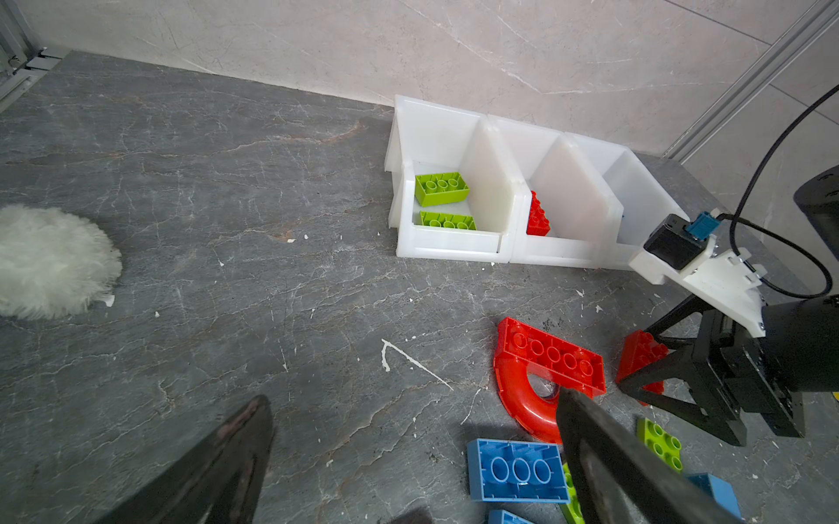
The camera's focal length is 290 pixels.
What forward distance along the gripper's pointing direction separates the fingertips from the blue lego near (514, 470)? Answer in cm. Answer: 5.6
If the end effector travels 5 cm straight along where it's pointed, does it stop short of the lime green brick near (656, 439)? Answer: Yes
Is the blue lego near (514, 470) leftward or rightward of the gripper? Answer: right
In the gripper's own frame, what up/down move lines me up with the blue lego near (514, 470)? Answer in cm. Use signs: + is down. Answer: +13.3
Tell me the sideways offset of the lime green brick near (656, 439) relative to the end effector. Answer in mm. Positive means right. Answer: +208
